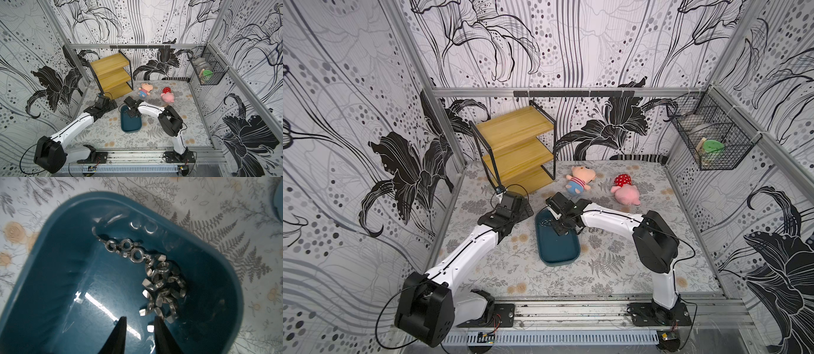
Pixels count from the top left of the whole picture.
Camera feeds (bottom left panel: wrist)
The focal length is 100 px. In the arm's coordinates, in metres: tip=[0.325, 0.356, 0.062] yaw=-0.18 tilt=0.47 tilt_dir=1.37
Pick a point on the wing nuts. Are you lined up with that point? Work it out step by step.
Wing nuts: at (162, 282)
Going straight down, the gripper lands at: (140, 305)
Error right in the picture ≈ 0.026 m
Error up in the picture ≈ 0.031 m
Picture right, in the arm's axes = (cos(yaw), sin(yaw)) = (cos(-0.18), sin(-0.18)) = (0.984, -0.179)
Picture up, in the arm's axes = (-sin(yaw), cos(yaw)) = (0.179, 0.984)
Move = error right × picture right + error up × picture up = 0.026 × (0.984, -0.179) + 0.031 × (0.179, 0.984) = (0.031, 0.026) m
Target = tip + move = (0.325, 0.356) + (0.031, 0.026) = (0.356, 0.382) m
Length of the move = √(0.031² + 0.026²) = 0.040 m
Lined up (within 0.02 m)? 0.040 ≥ 0.02, so no
